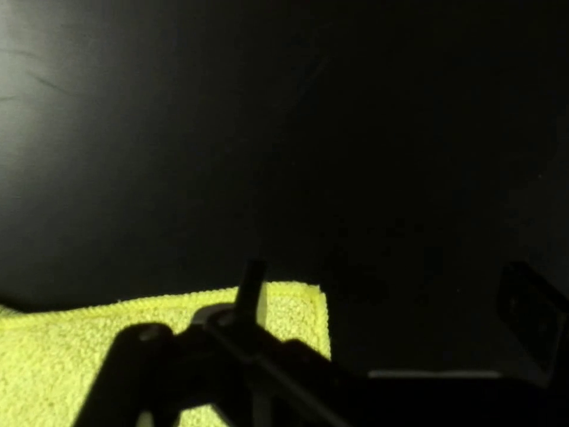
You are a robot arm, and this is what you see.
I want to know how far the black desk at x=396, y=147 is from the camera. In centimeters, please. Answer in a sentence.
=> The distance between the lens and the black desk at x=396, y=147 is 17.6 centimeters.
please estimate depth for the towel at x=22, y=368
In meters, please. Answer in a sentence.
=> The towel at x=22, y=368 sits 0.192 meters from the camera.
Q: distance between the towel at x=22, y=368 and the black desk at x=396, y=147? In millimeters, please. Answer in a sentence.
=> A straight line from the towel at x=22, y=368 to the black desk at x=396, y=147 would be 185 millimeters long.
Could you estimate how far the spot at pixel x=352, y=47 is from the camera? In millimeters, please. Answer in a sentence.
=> Along the camera's viewing axis, the spot at pixel x=352, y=47 is 169 millimeters out.
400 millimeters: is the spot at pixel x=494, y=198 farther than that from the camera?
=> No
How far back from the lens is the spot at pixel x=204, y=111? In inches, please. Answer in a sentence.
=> Along the camera's viewing axis, the spot at pixel x=204, y=111 is 7.0 inches out.
